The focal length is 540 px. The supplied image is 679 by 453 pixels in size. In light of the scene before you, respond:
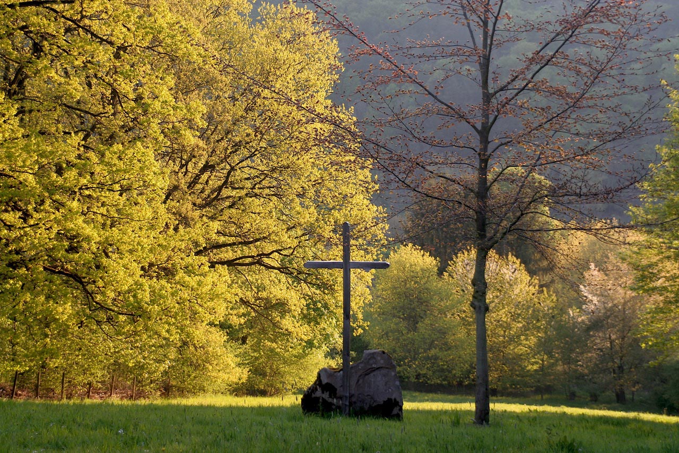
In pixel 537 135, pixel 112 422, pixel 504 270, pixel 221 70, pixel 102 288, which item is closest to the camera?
pixel 112 422

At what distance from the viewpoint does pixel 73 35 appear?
14.4 meters

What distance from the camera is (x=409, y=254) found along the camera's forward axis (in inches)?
1849

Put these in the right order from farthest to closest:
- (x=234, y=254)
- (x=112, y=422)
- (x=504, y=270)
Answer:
(x=504, y=270)
(x=234, y=254)
(x=112, y=422)

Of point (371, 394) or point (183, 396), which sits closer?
point (371, 394)

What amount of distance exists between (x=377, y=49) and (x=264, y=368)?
2382 cm

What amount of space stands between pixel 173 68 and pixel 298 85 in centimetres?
416

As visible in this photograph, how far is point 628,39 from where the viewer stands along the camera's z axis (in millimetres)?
9133

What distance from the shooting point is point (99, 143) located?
577 inches

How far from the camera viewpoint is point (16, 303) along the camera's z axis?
36.8ft

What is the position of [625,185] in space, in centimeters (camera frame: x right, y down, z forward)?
(478, -68, 900)

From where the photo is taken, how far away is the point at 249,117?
17484mm

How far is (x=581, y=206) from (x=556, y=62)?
2.67m

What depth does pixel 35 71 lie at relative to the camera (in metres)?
12.2

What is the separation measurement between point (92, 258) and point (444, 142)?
7651 mm

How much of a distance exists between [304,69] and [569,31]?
10.9 metres

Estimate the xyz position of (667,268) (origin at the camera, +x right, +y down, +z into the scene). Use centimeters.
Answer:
(1205, 156, 1975)

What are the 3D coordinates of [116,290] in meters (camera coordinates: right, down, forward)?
(-5.09, 1.46, 12.26)

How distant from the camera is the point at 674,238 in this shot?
55.0ft

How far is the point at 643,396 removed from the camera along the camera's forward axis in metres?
41.2

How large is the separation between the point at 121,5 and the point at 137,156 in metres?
4.29

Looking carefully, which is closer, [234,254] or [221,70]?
[221,70]
